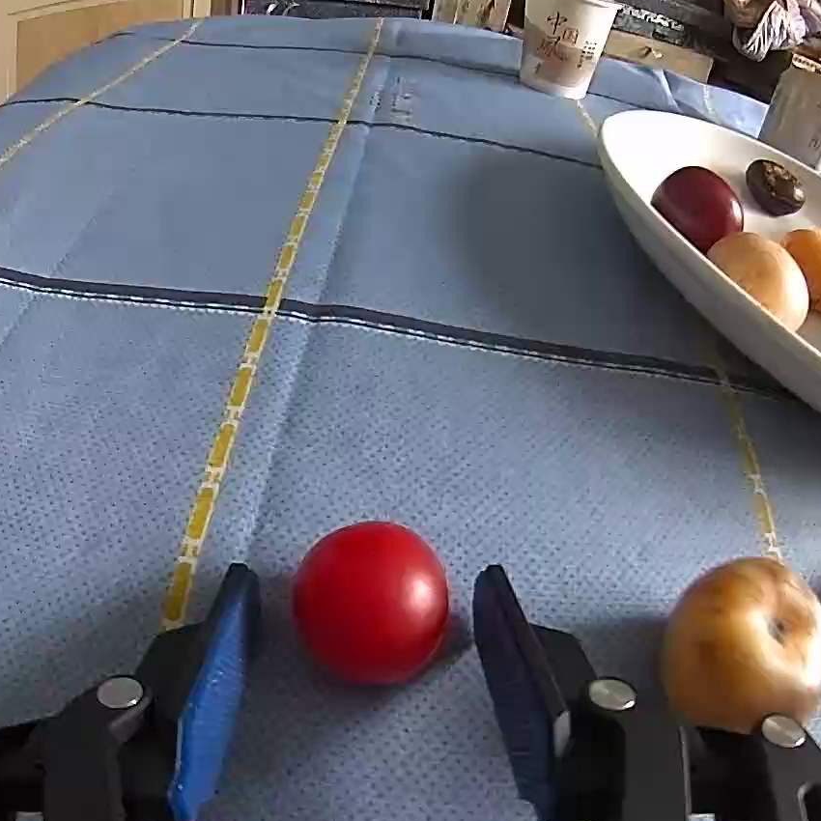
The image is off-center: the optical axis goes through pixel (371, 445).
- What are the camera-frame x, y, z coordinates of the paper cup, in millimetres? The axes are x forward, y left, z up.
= (320, -138, 289)
